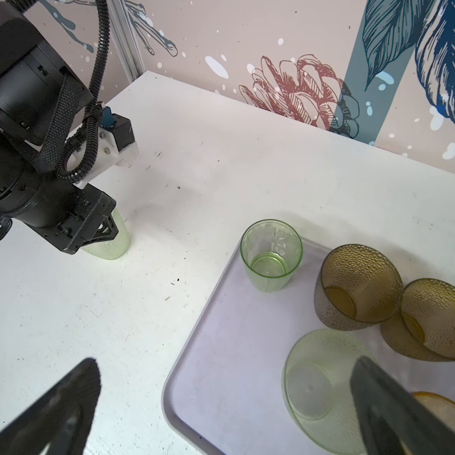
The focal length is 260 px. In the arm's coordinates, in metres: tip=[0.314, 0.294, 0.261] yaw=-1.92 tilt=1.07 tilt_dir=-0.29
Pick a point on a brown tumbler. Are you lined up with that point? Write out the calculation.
Brown tumbler: at (355, 287)
Going straight down, the gripper lands at: (246, 396)
Gap right in the image ~ 0.143 m
Gap up in the image ~ 0.106 m
Image right, in the arm's axes = (cos(yaw), sin(yaw)) = (cos(-1.92), sin(-1.92)) = (-0.342, -0.940)
Image up, in the arm's axes = (-sin(yaw), cos(yaw)) = (0.940, -0.342)
Move = gap right * image right + gap up * image up = 0.143 * (-0.342, -0.940) + 0.106 * (0.940, -0.342) = (0.051, -0.171) m
New position = tip + move = (0.314, 0.294) + (0.051, -0.171) = (0.365, 0.123) m
Distance to move = sqrt(0.051**2 + (-0.171)**2) = 0.178 m
Lined up (within 0.02 m)? 0.178 >= 0.02, so no
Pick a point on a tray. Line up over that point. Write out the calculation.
Tray: at (218, 355)
Going straight down, the gripper lands at: (246, 396)
Gap right in the image ~ -0.033 m
Gap up in the image ~ 0.042 m
Image right, in the arm's axes = (cos(yaw), sin(yaw)) = (cos(-1.92), sin(-1.92)) = (-0.342, -0.940)
Image up, in the arm's axes = (-sin(yaw), cos(yaw)) = (0.940, -0.342)
Move = gap right * image right + gap up * image up = -0.033 * (-0.342, -0.940) + 0.042 * (0.940, -0.342) = (0.051, 0.017) m
New position = tip + move = (0.314, 0.294) + (0.051, 0.017) = (0.365, 0.311) m
Distance to move = sqrt(0.051**2 + 0.017**2) = 0.054 m
Lined up to begin with (within 0.02 m)? 0.054 >= 0.02, so no
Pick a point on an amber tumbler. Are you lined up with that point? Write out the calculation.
Amber tumbler: at (454, 417)
Going straight down, the gripper lands at: (246, 396)
Gap right in the image ~ 0.169 m
Gap up in the image ~ -0.017 m
Image right, in the arm's axes = (cos(yaw), sin(yaw)) = (cos(-1.92), sin(-1.92)) = (-0.342, -0.940)
Image up, in the arm's axes = (-sin(yaw), cos(yaw)) = (0.940, -0.342)
Move = gap right * image right + gap up * image up = 0.169 * (-0.342, -0.940) + (-0.017) * (0.940, -0.342) = (-0.074, -0.153) m
New position = tip + move = (0.314, 0.294) + (-0.074, -0.153) = (0.240, 0.141) m
Distance to move = sqrt((-0.074)**2 + (-0.153)**2) = 0.170 m
Lined up (within 0.02 m)? 0.170 >= 0.02, so no
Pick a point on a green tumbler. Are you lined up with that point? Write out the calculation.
Green tumbler: at (271, 256)
Going straight down, the gripper lands at: (246, 396)
Gap right in the image ~ 0.044 m
Gap up in the image ~ 0.162 m
Image right, in the arm's axes = (cos(yaw), sin(yaw)) = (cos(-1.92), sin(-1.92)) = (-0.342, -0.940)
Image up, in the arm's axes = (-sin(yaw), cos(yaw)) = (0.940, -0.342)
Move = gap right * image right + gap up * image up = 0.044 * (-0.342, -0.940) + 0.162 * (0.940, -0.342) = (0.137, -0.097) m
New position = tip + move = (0.314, 0.294) + (0.137, -0.097) = (0.451, 0.197) m
Distance to move = sqrt(0.137**2 + (-0.097)**2) = 0.168 m
Lined up (within 0.02 m)? 0.168 >= 0.02, so no
